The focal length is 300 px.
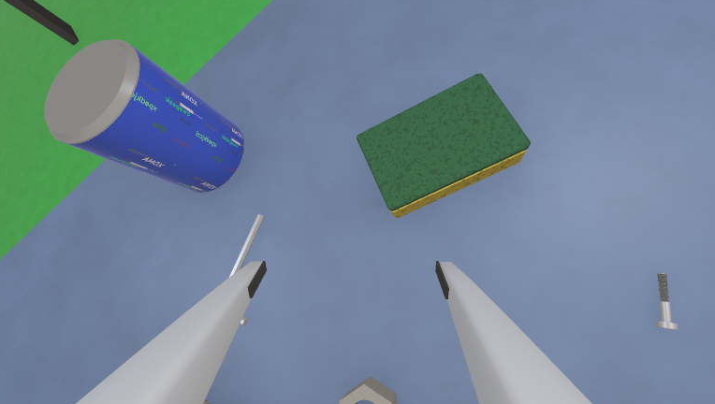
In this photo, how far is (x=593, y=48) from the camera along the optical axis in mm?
212

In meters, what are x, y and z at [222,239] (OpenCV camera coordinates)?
(-0.116, 0.032, 0.257)

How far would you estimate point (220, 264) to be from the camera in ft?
0.823

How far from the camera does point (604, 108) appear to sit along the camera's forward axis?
20.0 cm

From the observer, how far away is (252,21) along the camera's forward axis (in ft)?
1.047

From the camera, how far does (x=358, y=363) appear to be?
7.91 inches

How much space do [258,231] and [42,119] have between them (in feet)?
7.787

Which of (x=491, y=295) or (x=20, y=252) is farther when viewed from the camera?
(x=20, y=252)

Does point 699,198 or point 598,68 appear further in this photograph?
point 598,68

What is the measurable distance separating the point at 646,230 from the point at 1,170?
2.722 m

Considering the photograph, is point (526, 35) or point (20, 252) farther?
point (20, 252)

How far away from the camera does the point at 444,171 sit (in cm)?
18.9

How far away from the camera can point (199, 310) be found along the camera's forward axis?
4.44 inches

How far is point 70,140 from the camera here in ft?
0.577

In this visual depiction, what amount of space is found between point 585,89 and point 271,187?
0.806 ft

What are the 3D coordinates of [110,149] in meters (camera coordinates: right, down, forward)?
(-0.154, -0.033, 0.186)

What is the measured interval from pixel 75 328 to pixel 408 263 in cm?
31.1
